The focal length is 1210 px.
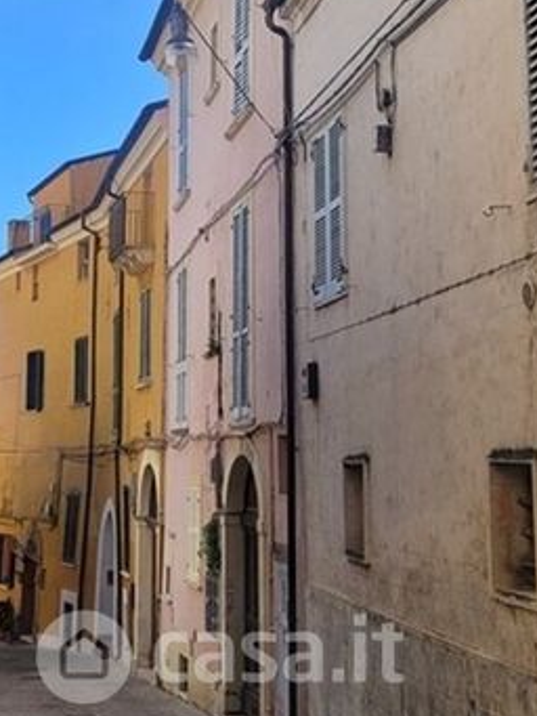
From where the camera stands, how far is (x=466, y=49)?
8286mm

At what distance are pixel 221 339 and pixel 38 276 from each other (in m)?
17.8

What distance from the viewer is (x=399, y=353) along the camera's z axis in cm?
955

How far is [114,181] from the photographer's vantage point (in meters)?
26.8

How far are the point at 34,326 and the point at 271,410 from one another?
67.4 ft

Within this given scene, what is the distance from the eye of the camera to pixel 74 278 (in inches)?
1189

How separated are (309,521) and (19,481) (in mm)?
22167

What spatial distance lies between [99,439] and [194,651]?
33.2 feet

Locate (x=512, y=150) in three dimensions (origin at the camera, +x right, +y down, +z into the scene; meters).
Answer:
(1.51, -1.29, 7.49)

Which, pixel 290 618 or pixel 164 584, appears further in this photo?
pixel 164 584

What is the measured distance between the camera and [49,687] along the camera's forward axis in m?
20.2

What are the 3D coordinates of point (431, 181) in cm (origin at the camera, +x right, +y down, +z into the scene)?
(119, -130, 888)

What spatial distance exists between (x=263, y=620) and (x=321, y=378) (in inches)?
140

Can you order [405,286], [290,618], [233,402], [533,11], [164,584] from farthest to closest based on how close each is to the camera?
[164,584] → [233,402] → [290,618] → [405,286] → [533,11]

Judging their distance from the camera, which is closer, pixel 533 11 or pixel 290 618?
pixel 533 11

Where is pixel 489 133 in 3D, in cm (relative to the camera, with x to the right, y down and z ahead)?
(143, -146, 786)

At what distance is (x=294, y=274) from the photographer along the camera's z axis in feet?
41.8

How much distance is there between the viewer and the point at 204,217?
17.6 metres

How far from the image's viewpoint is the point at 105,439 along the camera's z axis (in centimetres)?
2619

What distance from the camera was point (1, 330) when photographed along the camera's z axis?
36303mm

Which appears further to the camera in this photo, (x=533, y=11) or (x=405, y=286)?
(x=405, y=286)

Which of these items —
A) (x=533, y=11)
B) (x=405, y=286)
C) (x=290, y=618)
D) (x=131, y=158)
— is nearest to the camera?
(x=533, y=11)

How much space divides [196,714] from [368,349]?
313 inches
